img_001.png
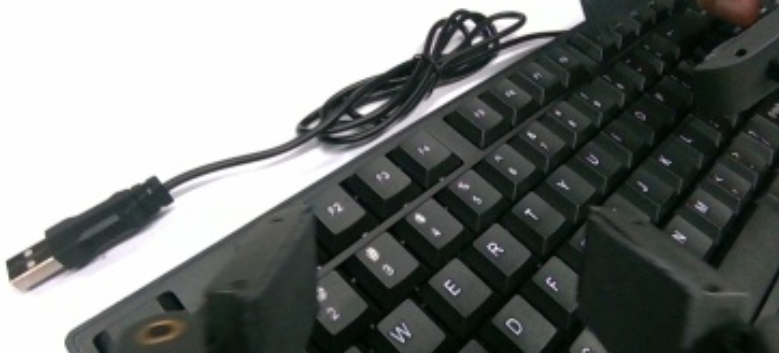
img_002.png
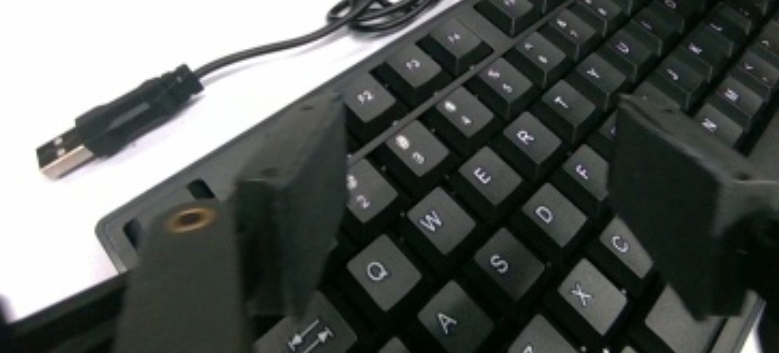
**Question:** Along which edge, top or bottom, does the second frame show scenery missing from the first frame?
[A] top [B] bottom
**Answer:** [B] bottom

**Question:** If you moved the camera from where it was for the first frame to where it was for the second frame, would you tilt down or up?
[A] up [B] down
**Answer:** [B] down

